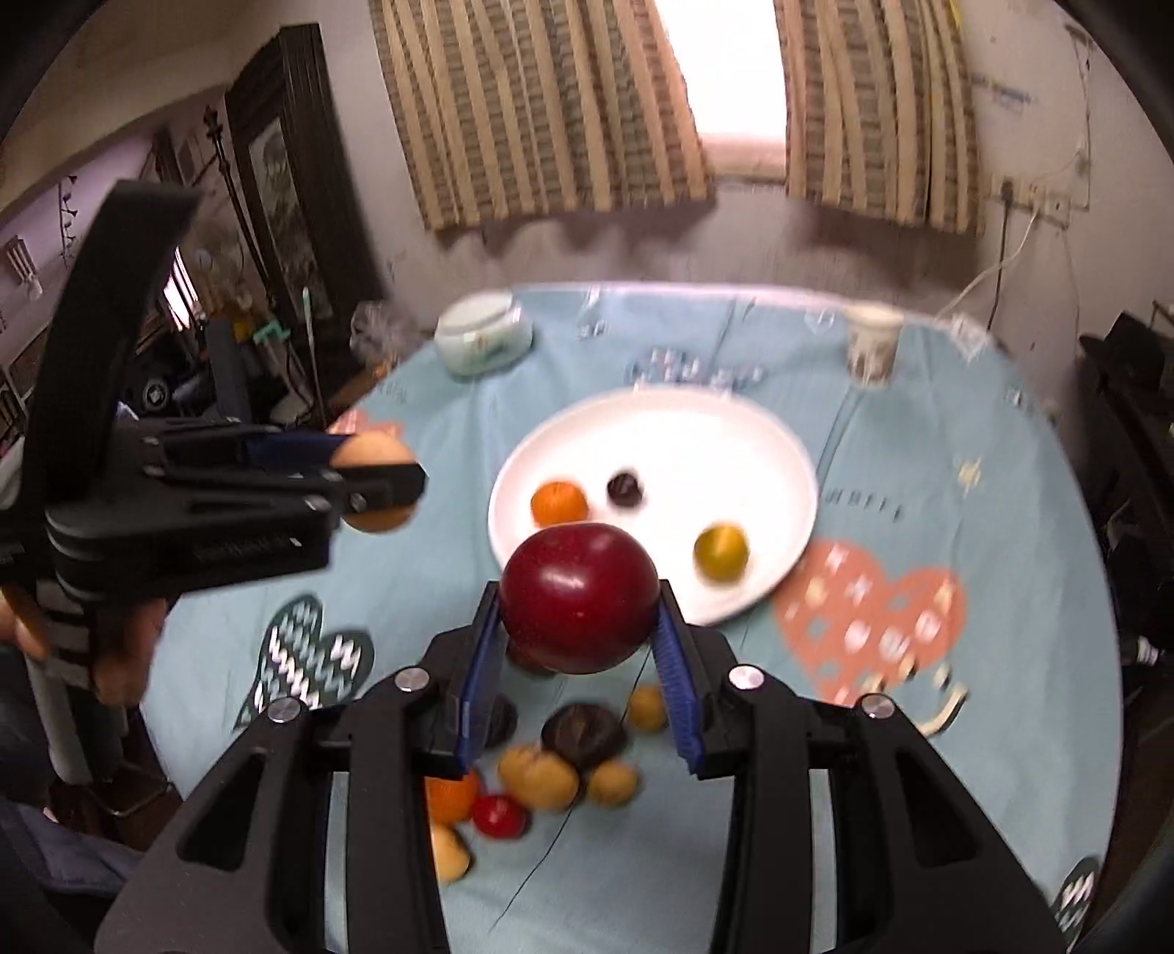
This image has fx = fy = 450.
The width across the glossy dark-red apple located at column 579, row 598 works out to 3.8 cm.
